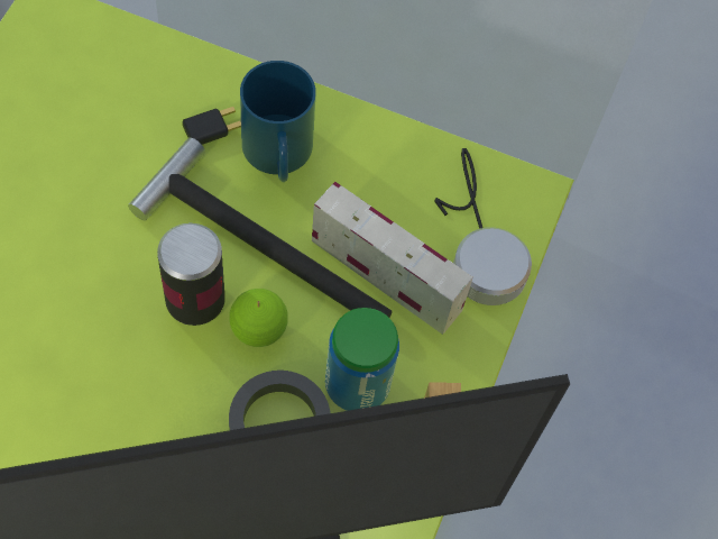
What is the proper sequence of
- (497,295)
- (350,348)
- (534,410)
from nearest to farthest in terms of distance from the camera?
(534,410) → (350,348) → (497,295)

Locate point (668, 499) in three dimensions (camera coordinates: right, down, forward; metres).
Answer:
(0.497, 0.369, 2.064)

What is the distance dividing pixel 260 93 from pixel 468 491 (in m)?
0.574

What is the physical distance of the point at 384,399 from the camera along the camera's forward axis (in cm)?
136.3

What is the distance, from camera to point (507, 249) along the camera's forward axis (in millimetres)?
1430

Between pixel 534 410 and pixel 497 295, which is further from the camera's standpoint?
pixel 497 295

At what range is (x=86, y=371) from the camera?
1.370 meters

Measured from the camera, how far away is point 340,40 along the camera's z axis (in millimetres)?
1991

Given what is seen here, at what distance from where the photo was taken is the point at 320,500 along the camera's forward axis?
105.5 cm

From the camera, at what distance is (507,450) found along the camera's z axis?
1034 mm

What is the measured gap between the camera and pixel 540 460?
207.9cm

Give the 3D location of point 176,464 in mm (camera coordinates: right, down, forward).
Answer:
(-129, 138, 901)

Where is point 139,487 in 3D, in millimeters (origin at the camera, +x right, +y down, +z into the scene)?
(-160, 160, 932)

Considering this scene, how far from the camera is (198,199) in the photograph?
4.743ft

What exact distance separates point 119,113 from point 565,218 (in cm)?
101.3

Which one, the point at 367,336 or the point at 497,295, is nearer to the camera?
the point at 367,336

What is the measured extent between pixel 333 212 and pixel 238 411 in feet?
0.773

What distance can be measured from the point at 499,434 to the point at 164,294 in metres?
0.514

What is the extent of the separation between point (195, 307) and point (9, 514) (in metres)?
0.457

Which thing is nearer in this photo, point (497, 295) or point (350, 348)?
point (350, 348)

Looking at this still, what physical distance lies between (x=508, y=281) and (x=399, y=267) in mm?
133

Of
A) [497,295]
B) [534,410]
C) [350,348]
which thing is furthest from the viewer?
[497,295]

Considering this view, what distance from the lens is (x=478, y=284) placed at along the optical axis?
4.619ft
